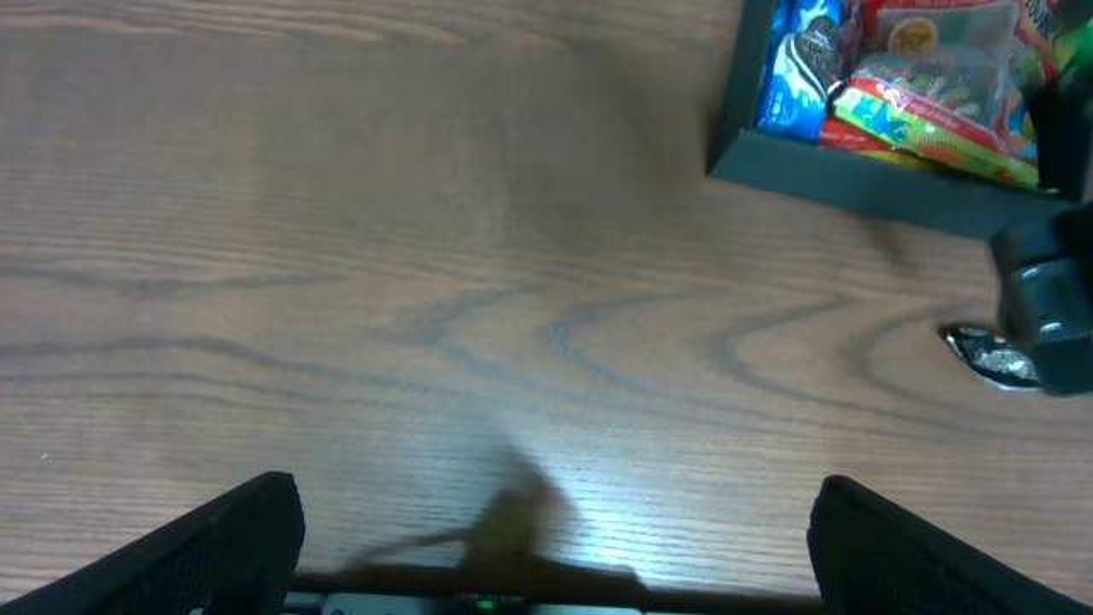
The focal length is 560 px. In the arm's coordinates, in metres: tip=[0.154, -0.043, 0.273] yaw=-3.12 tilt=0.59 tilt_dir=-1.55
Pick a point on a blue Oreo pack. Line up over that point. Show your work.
Blue Oreo pack: pixel (798, 77)
Spot straight below the gripper: (547, 411)
Gap right in the picture ≈ 0.140 m
Gap up in the picture ≈ 0.194 m
Picture right, in the arm's axes = (cos(yaw), sin(yaw)) = (cos(-3.12), sin(-3.12)) = (-1.000, -0.022)
Picture up, in the arm's axes = (-sin(yaw), cos(yaw)) = (0.022, -1.000)
Move = gap right × picture right + gap up × picture up = 0.140 × (-1.000, -0.022) + 0.194 × (0.022, -1.000) = (-0.136, -0.197) m
Goal = tip + move = (0.154, -0.043) + (-0.136, -0.197) = (0.018, -0.240) m
Distance to move = √((-0.136)² + (-0.197)²) = 0.239 m
Lined up before the move (within 0.02 m)? 0.239 ≥ 0.02, so no
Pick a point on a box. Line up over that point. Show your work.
Box: pixel (958, 205)
Spot straight below the gripper: (547, 411)
Gap right in the picture ≈ 0.259 m
Gap up in the picture ≈ 0.133 m
Picture right, in the arm's axes = (cos(yaw), sin(yaw)) = (cos(-3.12), sin(-3.12)) = (-1.000, -0.022)
Picture up, in the arm's axes = (-sin(yaw), cos(yaw)) = (0.022, -1.000)
Move = gap right × picture right + gap up × picture up = 0.259 × (-1.000, -0.022) + 0.133 × (0.022, -1.000) = (-0.256, -0.139) m
Goal = tip + move = (0.154, -0.043) + (-0.256, -0.139) = (-0.102, -0.182) m
Distance to move = √((-0.256)² + (-0.139)²) = 0.291 m
Lined up before the move (within 0.02 m)? 0.291 ≥ 0.02, so no
